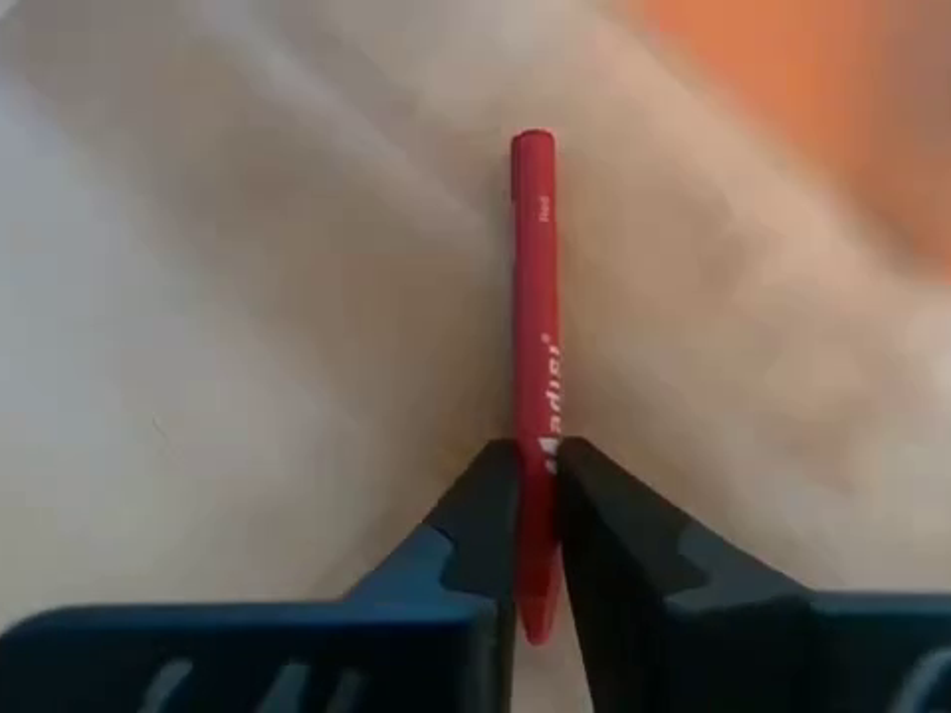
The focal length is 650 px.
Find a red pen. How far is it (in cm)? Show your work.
Position in the image: (531, 298)
Endpoints: (535, 129), (540, 644)
Span in the image = √((540 - 535)² + (644 - 129)²) = 515 px
Real span ≈ 8.4 cm
Distance from the camera = focal length · real span / span in the image = 650 · 8.4 / 515 = 10.6 cm
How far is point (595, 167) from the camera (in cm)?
11.9
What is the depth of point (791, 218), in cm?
11.8
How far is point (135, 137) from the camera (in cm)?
12.0
